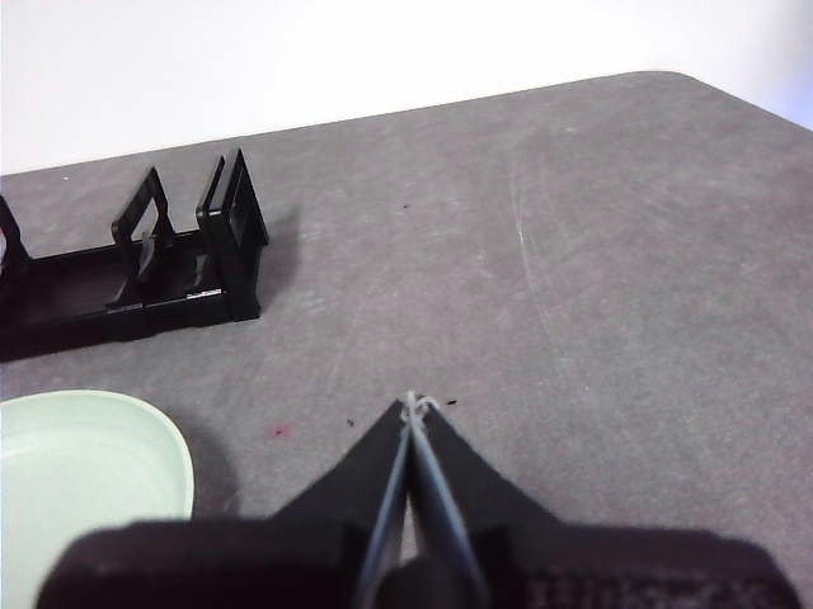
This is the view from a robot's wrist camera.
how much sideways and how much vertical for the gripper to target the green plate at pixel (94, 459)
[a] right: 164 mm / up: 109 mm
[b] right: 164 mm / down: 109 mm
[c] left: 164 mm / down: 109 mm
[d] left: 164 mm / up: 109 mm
[c] left: 164 mm / down: 109 mm
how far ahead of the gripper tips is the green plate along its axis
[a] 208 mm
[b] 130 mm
[b] 130 mm
